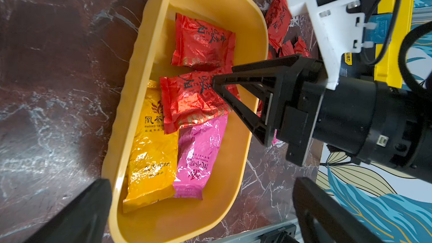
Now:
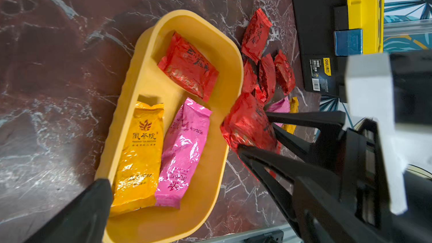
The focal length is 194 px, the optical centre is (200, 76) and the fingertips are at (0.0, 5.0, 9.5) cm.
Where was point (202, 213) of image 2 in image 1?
[225, 203]
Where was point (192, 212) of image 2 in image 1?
[215, 202]
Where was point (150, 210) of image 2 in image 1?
[169, 203]
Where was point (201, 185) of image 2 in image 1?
[223, 173]
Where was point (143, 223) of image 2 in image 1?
[162, 217]
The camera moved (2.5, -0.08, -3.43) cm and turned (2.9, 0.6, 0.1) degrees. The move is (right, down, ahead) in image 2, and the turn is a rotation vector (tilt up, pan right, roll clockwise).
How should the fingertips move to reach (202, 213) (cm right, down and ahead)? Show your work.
In image 1: (225, 203)
Lens distortion: small
Corrected for the turn = (225, 203) rotated by (-2.9, -0.6, -0.1) degrees = (224, 217)
Shift in x = 224 − 202 = 22 px
Pixels from centre = 224 − 200 = 24 px
Depth = (focal length × move right − pixels from centre × move ahead) ÷ shift = (194 × 2.5 − 24 × (-3.43)) ÷ 22 = (485 − (-82.32)) ÷ 22 = 567.32 ÷ 22 = 25.8 cm
Right of the camera ≈ 0.3 cm
Down from the camera ≈ 17.1 cm
Offset = (right, down, depth) − fingertips = (0.3, 17.1, 25.8) − (0.0, 5.0, 9.5) = (0.3, 12.1, 16.3) cm
Between the fingers? no
